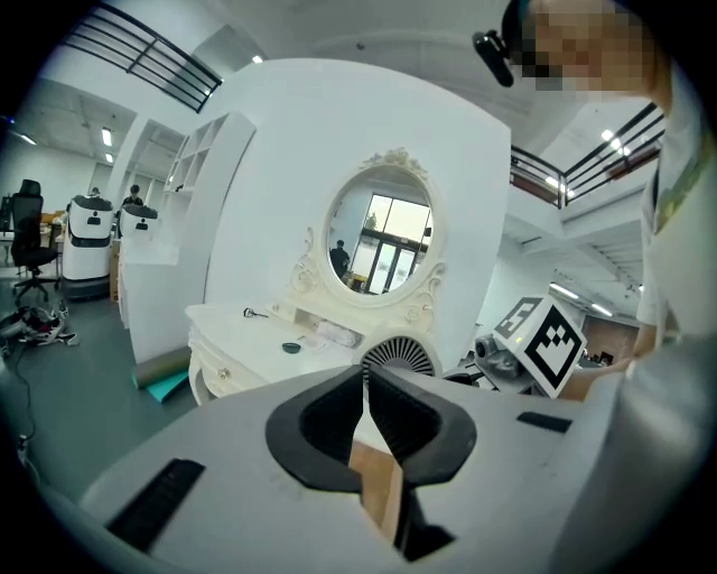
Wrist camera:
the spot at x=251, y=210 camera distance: 88.2 centimeters
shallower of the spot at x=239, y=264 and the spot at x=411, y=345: The spot at x=411, y=345
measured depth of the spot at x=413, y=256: 68.7 centimeters
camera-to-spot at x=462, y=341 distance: 62.9 centimeters
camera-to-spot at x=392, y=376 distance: 9.5 centimeters
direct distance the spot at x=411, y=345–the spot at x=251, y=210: 116.1 centimeters
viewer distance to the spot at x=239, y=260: 91.5 centimeters
